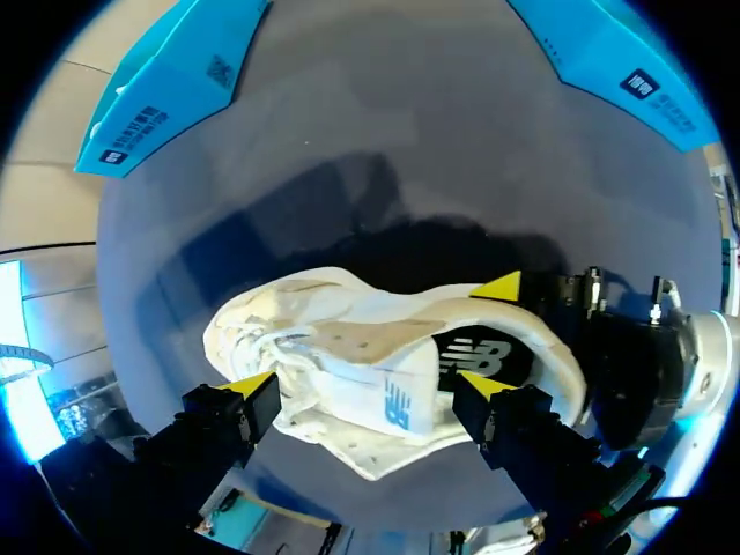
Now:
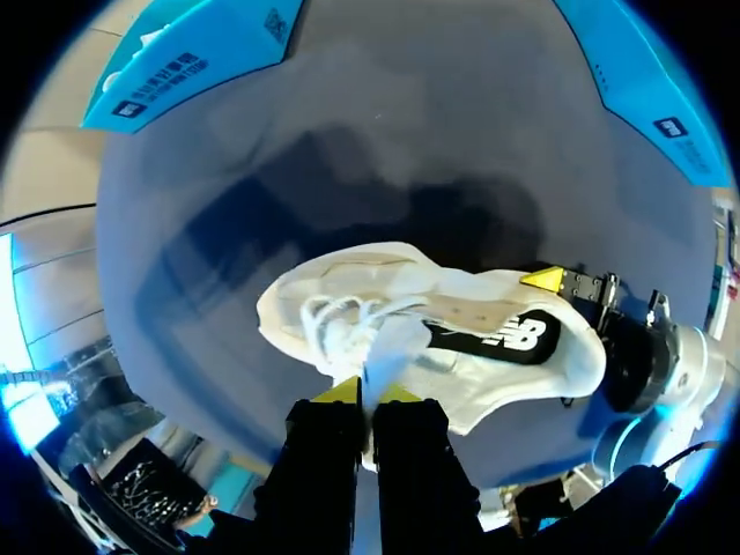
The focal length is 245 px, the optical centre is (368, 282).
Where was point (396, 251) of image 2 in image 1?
[321, 276]
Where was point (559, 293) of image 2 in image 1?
[517, 302]
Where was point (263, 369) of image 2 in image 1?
hidden
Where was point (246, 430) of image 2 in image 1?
hidden
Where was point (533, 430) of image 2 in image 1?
hidden
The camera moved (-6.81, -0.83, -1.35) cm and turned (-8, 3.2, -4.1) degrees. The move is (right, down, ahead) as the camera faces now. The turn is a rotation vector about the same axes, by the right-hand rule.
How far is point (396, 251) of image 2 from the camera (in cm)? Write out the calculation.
Match in image 1: (321, 276)
Lens distortion: small
Without the rotation = (321, 276) rotated by (8, -3.2, 4.1) degrees = (308, 237)
Parallax in x = 308 − 396 = -88 px
Pixels from centre = 308 − 368 = -60 px
Depth = (focal length × move right − pixels from centre × move ahead) ÷ parallax = (245 × (-6.81) − (-60) × (-1.35)) ÷ (-88) = (-1668.45 − 81) ÷ (-88) = -1749.45 ÷ (-88) = 19.9 cm
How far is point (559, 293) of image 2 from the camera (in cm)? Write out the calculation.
Match in image 1: (517, 302)
Lens distortion: too large to triangulate
Estimated depth ≈ 15.8 cm
